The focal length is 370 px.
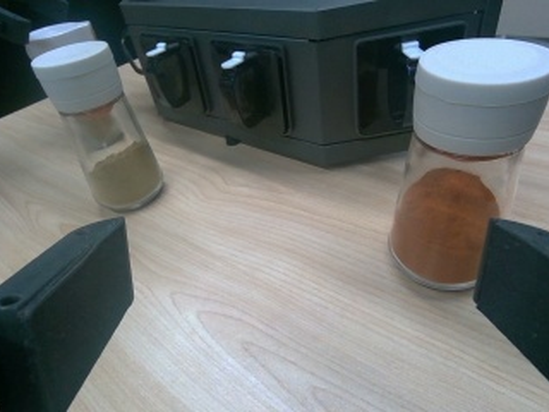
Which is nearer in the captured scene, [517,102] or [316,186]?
[517,102]

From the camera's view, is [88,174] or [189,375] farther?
[88,174]

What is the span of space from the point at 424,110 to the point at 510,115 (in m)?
0.038

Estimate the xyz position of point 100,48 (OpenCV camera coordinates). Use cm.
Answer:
(-13.7, -12.4, 29.1)

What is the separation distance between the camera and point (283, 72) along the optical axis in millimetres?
336

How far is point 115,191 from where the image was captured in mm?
352

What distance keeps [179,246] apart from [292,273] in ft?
0.361

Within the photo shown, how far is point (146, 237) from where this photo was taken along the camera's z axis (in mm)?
352

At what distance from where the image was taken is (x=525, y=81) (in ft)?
0.533

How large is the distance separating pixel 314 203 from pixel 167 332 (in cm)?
17.5

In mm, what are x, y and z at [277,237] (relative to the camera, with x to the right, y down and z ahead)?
(2, 28, 328)

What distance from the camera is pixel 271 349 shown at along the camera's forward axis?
24.3 centimetres

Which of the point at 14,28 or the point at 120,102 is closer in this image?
the point at 120,102

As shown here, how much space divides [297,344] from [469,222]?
0.129 metres

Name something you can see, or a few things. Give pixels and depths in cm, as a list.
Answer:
- orange-powder jar (458, 172): 20.1 cm
- tan jar (103, 129): 31.4 cm

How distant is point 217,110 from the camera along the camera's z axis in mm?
433

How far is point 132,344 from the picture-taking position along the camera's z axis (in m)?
0.260

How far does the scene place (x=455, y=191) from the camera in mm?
207
